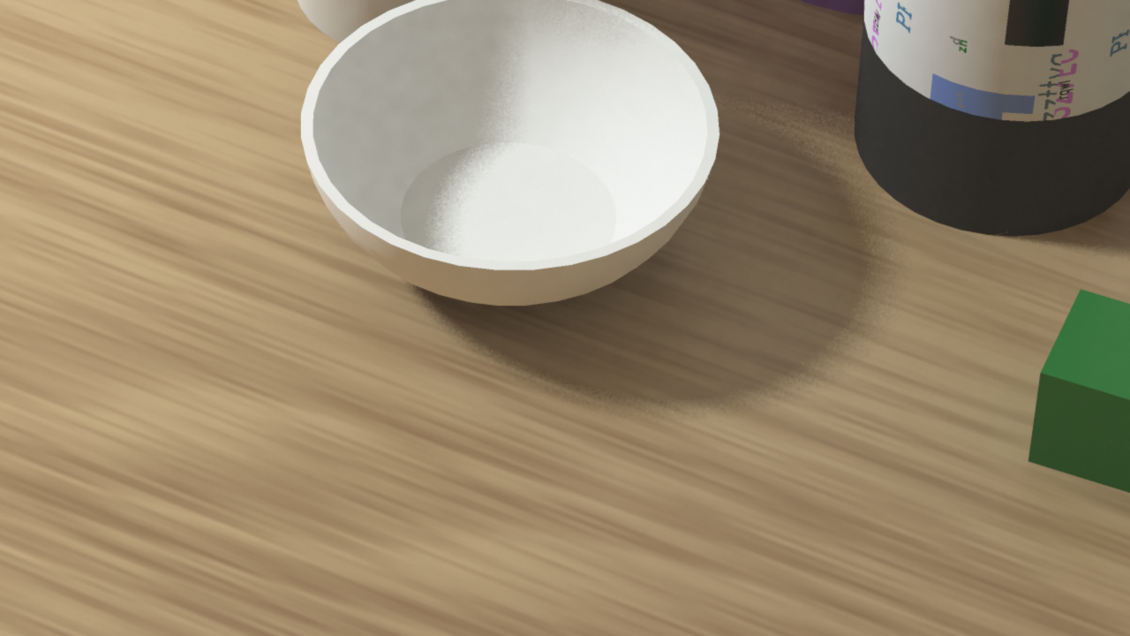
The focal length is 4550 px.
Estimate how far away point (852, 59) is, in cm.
121.0
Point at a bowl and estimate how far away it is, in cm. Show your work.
Location: (509, 144)
Endpoints: (305, 152), (715, 152)
Apparent span = 715 - 305 = 410 px
True span ≈ 10.2 cm
Distance = focal length * true span / apparent span = 4550 * 10.2 / 410 = 113.2 cm
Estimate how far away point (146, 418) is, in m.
1.11
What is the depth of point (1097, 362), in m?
1.09
